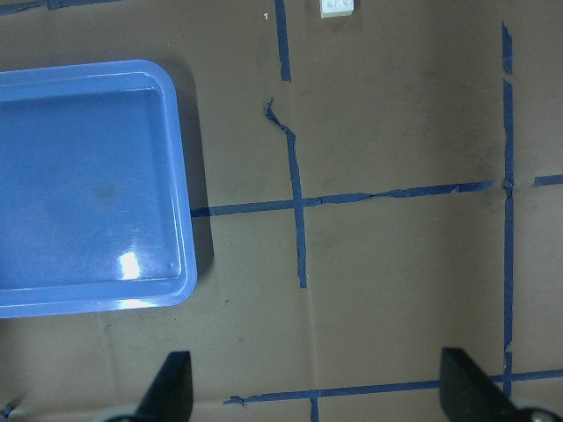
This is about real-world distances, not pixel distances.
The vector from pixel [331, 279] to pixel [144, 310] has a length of 8.9 in.
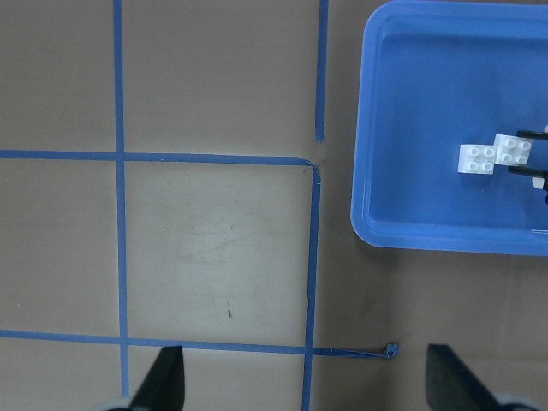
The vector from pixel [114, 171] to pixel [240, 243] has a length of 7.1 in.
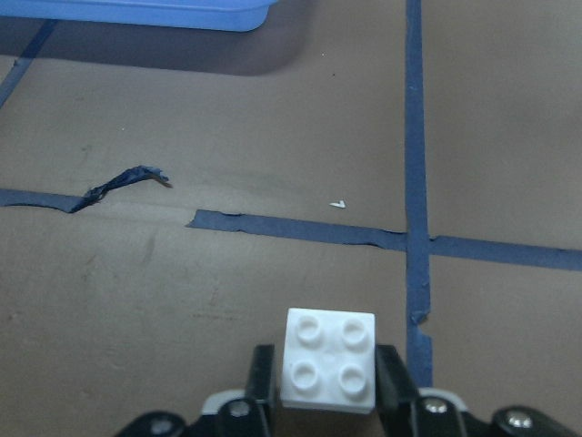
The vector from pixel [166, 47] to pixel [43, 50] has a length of 3.2 in.
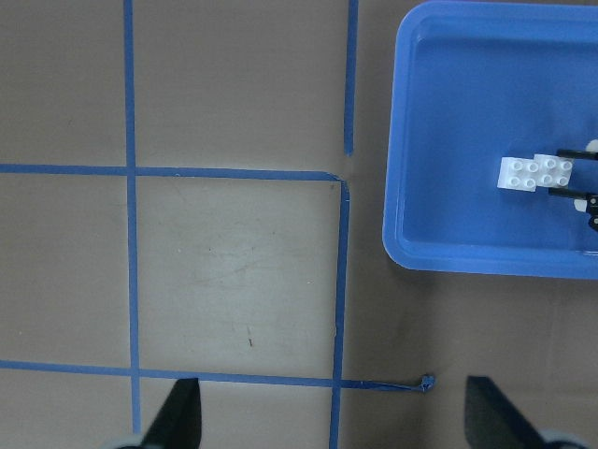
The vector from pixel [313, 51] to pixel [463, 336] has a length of 14.0 in.
